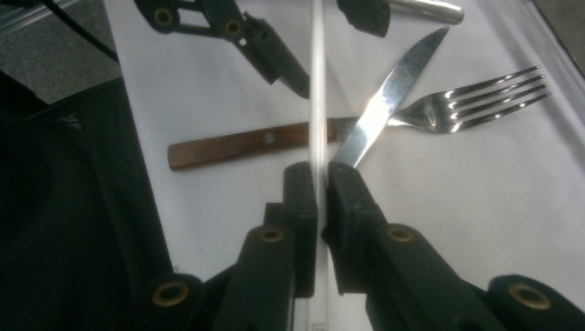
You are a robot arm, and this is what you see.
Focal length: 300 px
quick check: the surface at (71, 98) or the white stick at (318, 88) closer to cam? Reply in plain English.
Pretty sure it's the white stick at (318, 88).
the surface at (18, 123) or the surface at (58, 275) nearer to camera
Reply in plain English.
The surface at (58, 275) is closer to the camera.
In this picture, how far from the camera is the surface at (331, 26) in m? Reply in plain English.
0.189 m or so.
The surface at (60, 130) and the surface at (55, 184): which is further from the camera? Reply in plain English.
The surface at (60, 130) is the more distant one.
